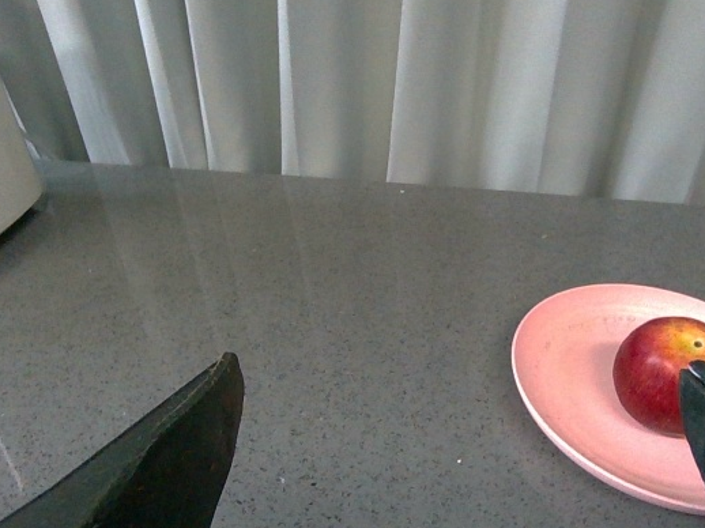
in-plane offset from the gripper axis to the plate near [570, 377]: 12 centimeters to the right, 22 centimeters down.
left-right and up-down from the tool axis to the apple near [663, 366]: 16 centimeters to the right, 17 centimeters down.
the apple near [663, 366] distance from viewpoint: 36 centimeters.
